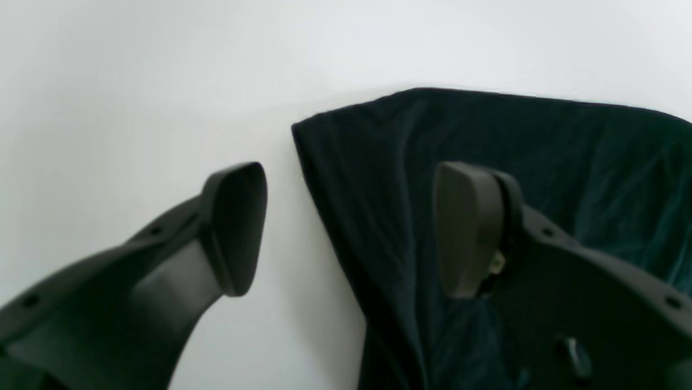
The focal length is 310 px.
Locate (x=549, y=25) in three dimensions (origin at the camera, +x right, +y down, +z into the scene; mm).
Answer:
(130, -109, 195)

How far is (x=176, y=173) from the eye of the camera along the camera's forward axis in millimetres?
142

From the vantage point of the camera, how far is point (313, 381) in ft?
0.537

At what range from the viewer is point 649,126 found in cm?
22.2

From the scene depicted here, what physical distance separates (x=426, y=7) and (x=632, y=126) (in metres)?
0.180

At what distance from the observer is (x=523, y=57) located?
19.1 cm

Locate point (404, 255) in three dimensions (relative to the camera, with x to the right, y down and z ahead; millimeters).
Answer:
(33, 34, 173)

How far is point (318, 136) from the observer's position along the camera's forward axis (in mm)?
159

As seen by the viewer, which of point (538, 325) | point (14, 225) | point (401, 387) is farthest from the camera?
point (401, 387)

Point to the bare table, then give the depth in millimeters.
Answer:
(99, 78), 133 millimeters

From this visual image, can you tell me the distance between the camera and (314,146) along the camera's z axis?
159 mm

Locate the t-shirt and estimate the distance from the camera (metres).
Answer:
(558, 140), 0.204 metres

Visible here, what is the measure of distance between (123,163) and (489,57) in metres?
0.199

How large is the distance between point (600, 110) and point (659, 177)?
7.9 cm

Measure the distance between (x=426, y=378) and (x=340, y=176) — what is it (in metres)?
0.129

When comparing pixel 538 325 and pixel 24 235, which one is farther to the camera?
pixel 24 235

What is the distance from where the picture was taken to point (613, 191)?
0.712 ft

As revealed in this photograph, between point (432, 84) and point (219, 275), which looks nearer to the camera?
point (219, 275)

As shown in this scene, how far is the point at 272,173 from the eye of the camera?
15.4 centimetres
